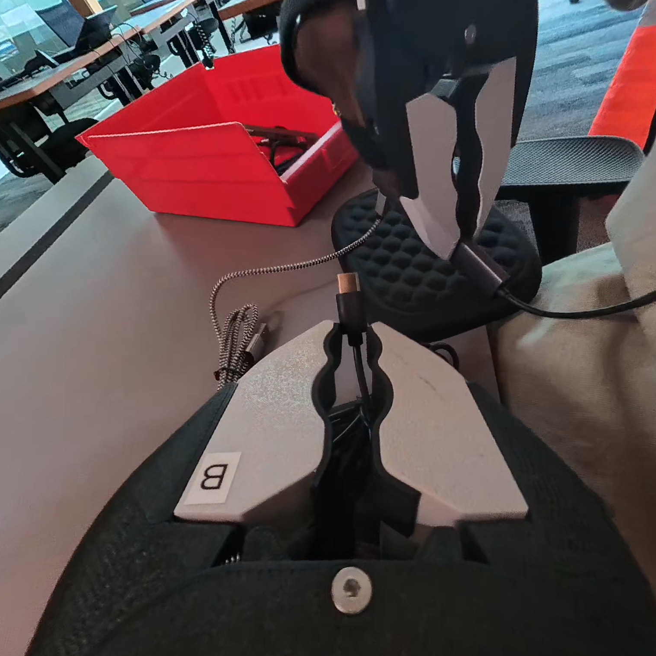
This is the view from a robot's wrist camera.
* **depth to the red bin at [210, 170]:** 0.36m.
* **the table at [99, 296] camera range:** 0.40m.
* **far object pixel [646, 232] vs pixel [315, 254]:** Pixel [315, 254].
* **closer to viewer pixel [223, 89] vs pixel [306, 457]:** Pixel [306, 457].
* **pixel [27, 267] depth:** 0.53m.
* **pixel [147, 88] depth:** 3.56m.
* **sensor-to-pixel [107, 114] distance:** 4.64m.
